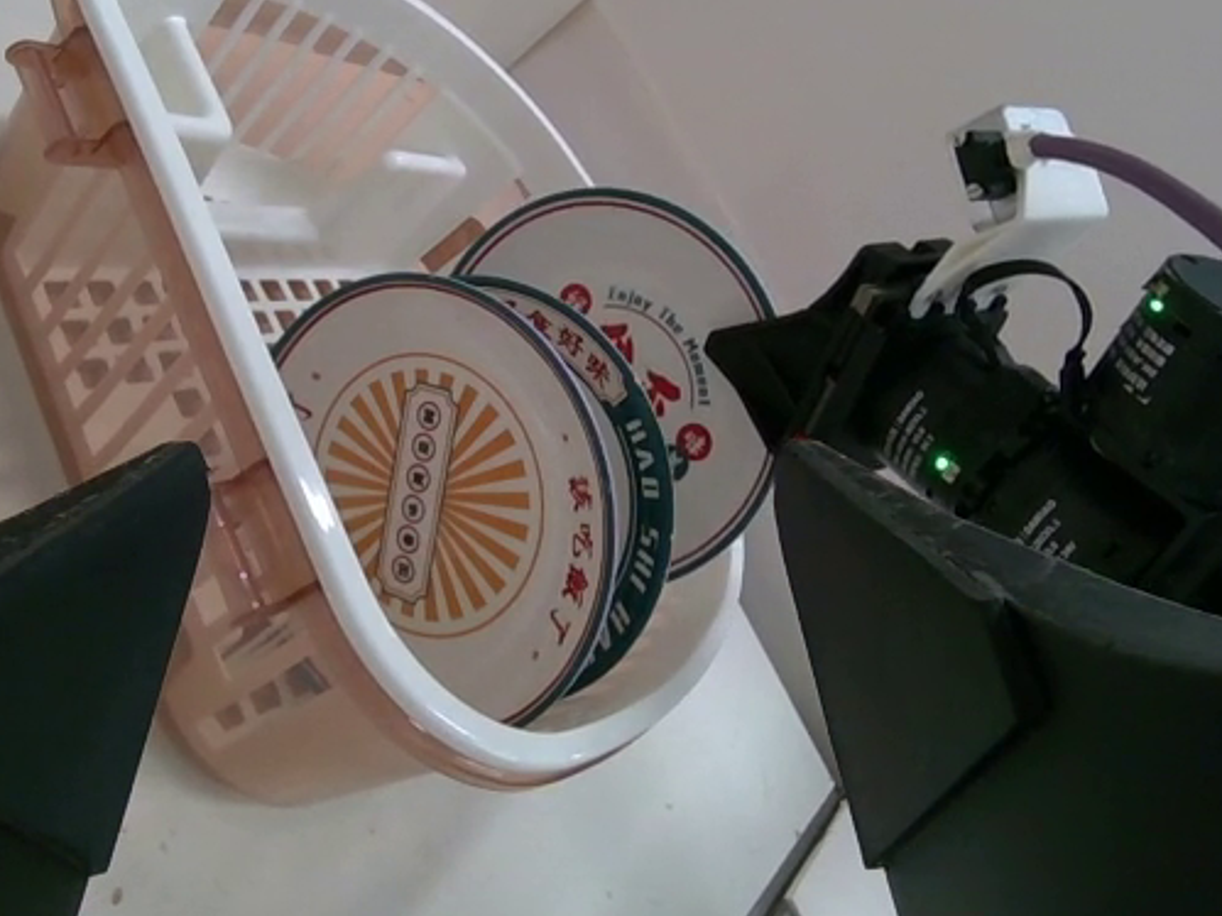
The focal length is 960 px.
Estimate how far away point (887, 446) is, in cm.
35.3
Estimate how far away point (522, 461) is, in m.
0.382
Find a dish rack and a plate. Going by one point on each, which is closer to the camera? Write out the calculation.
Dish rack: pixel (251, 128), depth ≈ 56.5 cm
Plate: pixel (451, 429), depth ≈ 40.0 cm
Compare the depths: 40.0 < 56.5
Answer: plate
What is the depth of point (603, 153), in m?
0.908
